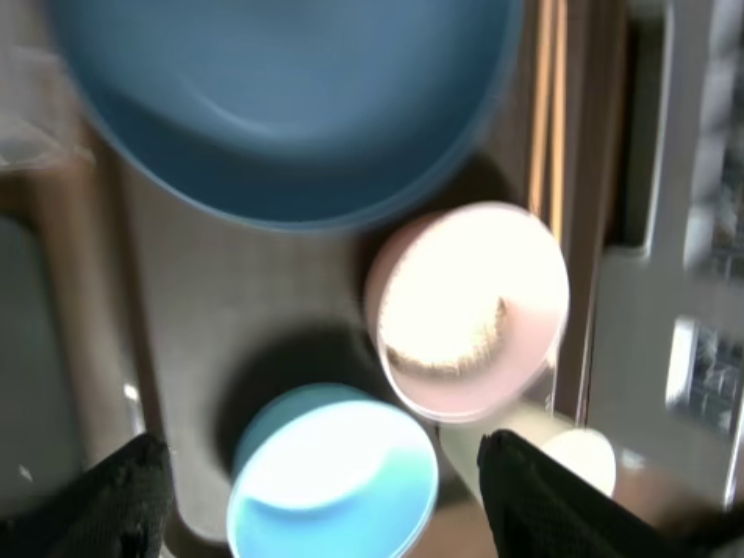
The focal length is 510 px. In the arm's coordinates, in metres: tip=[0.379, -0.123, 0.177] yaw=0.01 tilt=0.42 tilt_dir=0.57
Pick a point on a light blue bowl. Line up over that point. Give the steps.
Light blue bowl: at (336, 466)
Spot straight below the gripper: (193, 263)
Gap right in the image ≈ 0.080 m
Gap up in the image ≈ -0.134 m
Image right, in the arm's axes = (cos(yaw), sin(yaw)) = (cos(0.01), sin(0.01)) = (1.000, 0.010)
Image up, in the arm's axes = (-sin(yaw), cos(yaw)) = (-0.010, 1.000)
Move = gap right * image right + gap up * image up = 0.080 * (1.000, 0.010) + (-0.134) * (-0.010, 1.000) = (0.081, -0.133) m
New position = tip + move = (0.379, -0.123) + (0.081, -0.133) = (0.460, -0.256) m
Distance to move = sqrt(0.081^2 + (-0.133)^2) = 0.156 m
Lined up before the move (within 0.02 m)? 0.156 >= 0.02, so no
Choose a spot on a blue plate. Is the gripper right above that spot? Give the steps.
Blue plate: at (297, 105)
Spot straight below the gripper: (193, 263)
Gap right in the image ≈ 0.055 m
Gap up in the image ≈ 0.079 m
Image right, in the arm's axes = (cos(yaw), sin(yaw)) = (cos(0.01), sin(0.01)) = (1.000, 0.010)
Image up, in the arm's axes = (-sin(yaw), cos(yaw)) = (-0.010, 1.000)
Move = gap right * image right + gap up * image up = 0.055 * (1.000, 0.010) + 0.079 * (-0.010, 1.000) = (0.054, 0.080) m
New position = tip + move = (0.379, -0.123) + (0.054, 0.080) = (0.433, -0.043) m
Distance to move = sqrt(0.054^2 + 0.080^2) = 0.097 m
Lined up (within 0.02 m)? 0.097 >= 0.02, so no
